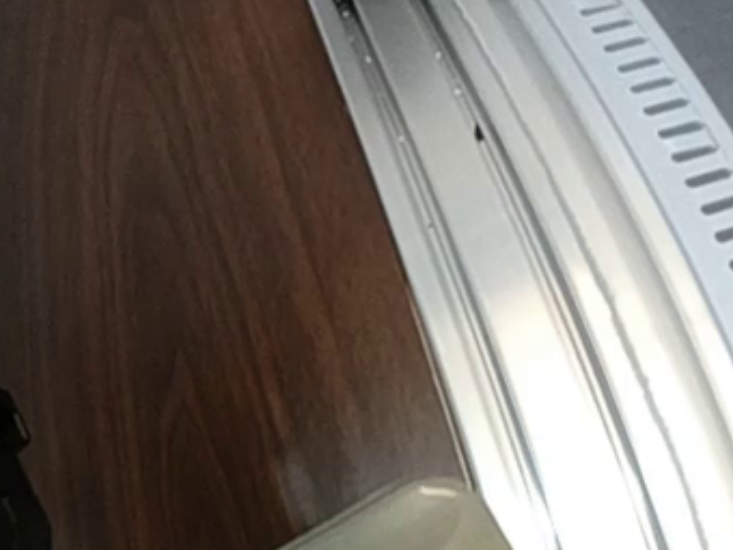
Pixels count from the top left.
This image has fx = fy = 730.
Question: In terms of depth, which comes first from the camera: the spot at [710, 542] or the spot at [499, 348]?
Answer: The spot at [710, 542]

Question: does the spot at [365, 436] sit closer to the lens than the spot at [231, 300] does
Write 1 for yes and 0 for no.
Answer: 1

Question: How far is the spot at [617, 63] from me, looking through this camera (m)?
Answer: 0.259 metres

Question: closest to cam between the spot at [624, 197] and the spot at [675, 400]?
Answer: The spot at [675, 400]

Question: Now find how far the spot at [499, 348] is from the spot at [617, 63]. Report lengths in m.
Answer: 0.123 metres

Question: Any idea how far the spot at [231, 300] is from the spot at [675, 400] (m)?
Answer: 0.152 metres

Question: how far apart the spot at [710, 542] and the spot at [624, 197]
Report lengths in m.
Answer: 0.115 metres

